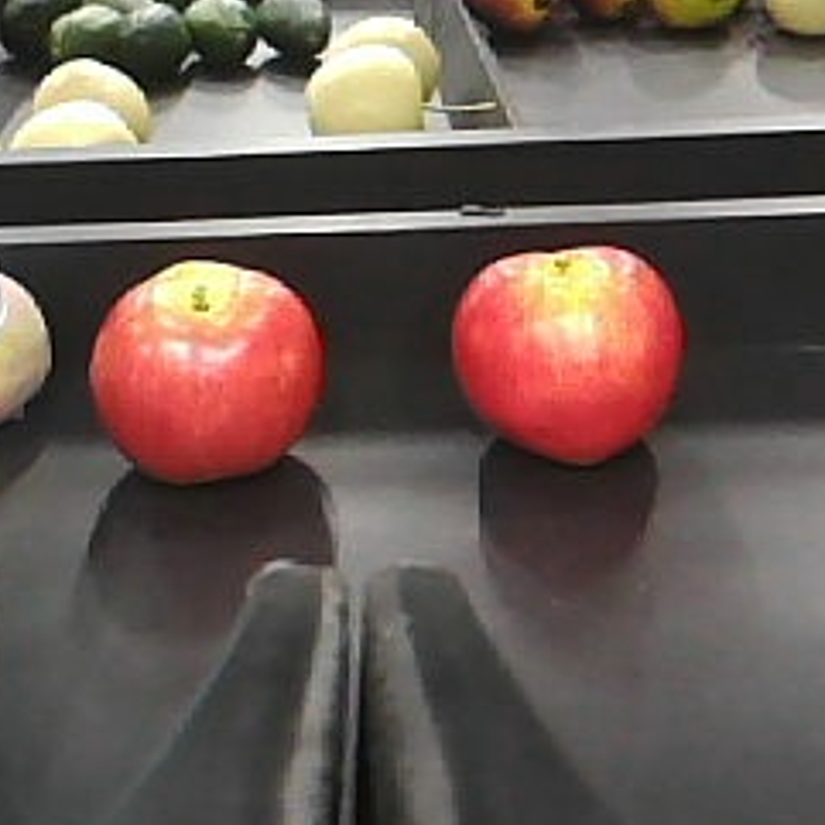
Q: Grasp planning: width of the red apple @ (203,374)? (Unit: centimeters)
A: 9.7 centimeters
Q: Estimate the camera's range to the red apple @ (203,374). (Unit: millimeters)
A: 680 millimeters
